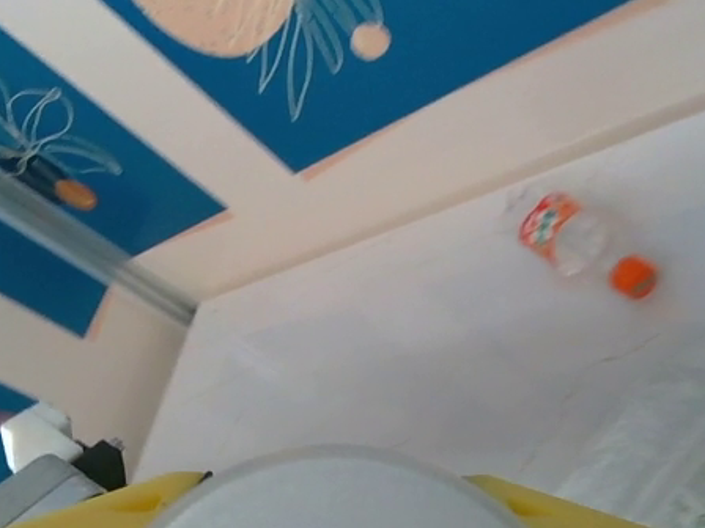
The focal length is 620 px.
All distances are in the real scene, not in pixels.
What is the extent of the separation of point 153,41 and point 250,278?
1.320 ft

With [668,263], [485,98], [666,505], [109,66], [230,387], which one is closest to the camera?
[666,505]

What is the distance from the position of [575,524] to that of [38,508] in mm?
141

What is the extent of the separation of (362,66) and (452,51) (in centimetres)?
8.5

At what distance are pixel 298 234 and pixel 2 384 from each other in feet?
1.45

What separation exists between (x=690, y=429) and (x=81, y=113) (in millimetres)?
678

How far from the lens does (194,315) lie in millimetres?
1031

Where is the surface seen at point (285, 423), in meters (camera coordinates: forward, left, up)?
(0.685, 0.075, -0.179)

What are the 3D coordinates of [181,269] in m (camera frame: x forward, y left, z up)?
(0.949, 0.265, -0.009)

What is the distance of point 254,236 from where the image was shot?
84.3cm

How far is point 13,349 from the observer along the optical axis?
2.685 feet

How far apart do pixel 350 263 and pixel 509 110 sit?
27.6 centimetres

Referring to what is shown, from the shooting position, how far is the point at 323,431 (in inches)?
25.17

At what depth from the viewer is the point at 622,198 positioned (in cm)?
55.5

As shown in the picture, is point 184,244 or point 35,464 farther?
point 184,244

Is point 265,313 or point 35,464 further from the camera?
point 265,313

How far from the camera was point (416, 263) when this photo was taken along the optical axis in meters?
0.69

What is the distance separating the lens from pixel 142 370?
96.0cm

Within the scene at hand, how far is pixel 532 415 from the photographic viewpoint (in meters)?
0.49

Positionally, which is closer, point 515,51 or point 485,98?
point 515,51

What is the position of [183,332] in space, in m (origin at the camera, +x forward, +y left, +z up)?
(1.037, 0.288, -0.117)

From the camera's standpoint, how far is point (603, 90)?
562 millimetres

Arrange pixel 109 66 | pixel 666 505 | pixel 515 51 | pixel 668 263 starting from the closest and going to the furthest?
1. pixel 666 505
2. pixel 668 263
3. pixel 515 51
4. pixel 109 66
